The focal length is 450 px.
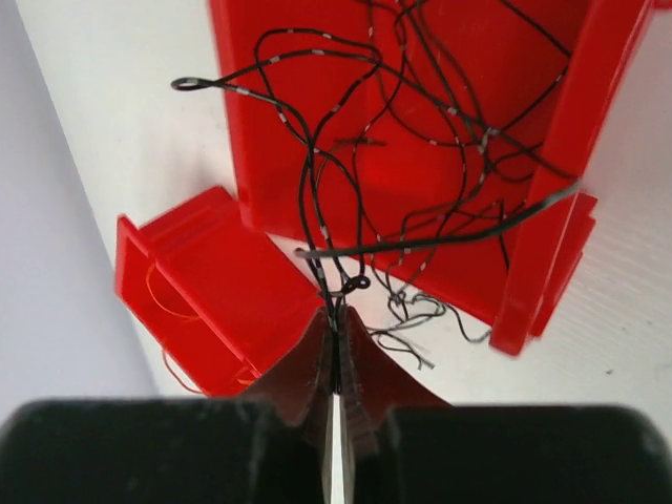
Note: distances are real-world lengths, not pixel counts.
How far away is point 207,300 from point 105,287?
438 mm

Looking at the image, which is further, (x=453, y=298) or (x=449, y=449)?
(x=453, y=298)

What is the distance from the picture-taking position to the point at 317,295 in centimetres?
29.5

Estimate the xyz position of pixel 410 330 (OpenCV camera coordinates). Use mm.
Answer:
(47, 50, 289)

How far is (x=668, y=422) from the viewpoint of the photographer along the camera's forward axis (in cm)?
20.6

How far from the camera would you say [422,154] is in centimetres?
21.2

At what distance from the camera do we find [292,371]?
0.09 metres

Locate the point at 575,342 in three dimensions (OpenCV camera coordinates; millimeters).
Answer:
(116, 44, 216)

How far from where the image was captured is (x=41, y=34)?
0.40m

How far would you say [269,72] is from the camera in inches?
6.60

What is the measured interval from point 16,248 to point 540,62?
570mm

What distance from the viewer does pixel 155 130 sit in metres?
0.36

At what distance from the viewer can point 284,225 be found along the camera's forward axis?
0.658ft

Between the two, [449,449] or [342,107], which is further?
[342,107]

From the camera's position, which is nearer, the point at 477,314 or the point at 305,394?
the point at 305,394

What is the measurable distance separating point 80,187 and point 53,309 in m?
0.17

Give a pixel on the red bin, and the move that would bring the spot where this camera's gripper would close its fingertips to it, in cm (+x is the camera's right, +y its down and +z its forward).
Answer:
(547, 242), offset (5.5, -2.2, -3.1)

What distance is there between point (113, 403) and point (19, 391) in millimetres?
733
